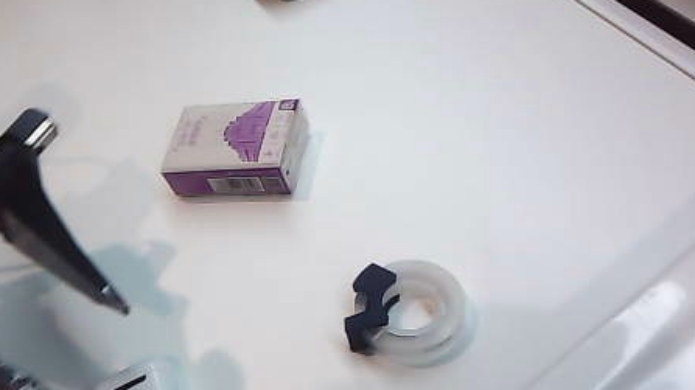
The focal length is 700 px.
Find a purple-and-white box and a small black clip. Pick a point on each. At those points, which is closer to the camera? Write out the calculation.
Purple-and-white box: at (229, 149), depth: about 39.5 cm
Small black clip: at (373, 282), depth: about 32.7 cm
Compare the depths: 32.7 < 39.5
Answer: small black clip
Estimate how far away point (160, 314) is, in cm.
37.9
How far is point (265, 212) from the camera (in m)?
0.399
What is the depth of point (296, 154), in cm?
40.2
